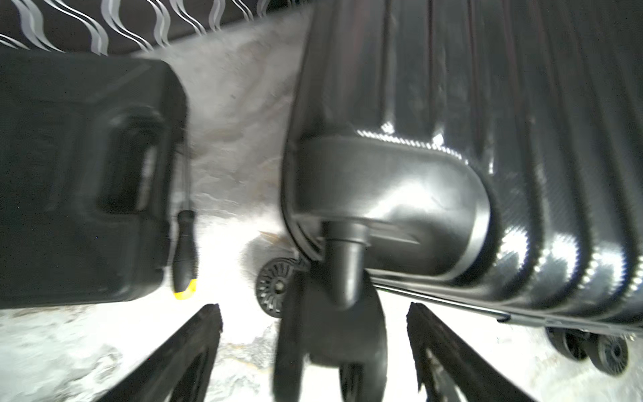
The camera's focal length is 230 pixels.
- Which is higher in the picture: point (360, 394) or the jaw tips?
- the jaw tips
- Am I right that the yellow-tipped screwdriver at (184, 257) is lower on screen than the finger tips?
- no
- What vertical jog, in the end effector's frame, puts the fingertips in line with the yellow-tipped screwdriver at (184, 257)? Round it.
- down 0.08 m
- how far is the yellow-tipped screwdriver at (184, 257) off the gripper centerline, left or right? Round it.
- left 0.14 m
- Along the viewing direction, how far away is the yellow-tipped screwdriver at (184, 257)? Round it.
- 0.24 m
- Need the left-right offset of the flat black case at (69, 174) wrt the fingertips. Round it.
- left 0.22 m
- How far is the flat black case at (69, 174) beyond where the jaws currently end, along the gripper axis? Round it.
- 0.12 m
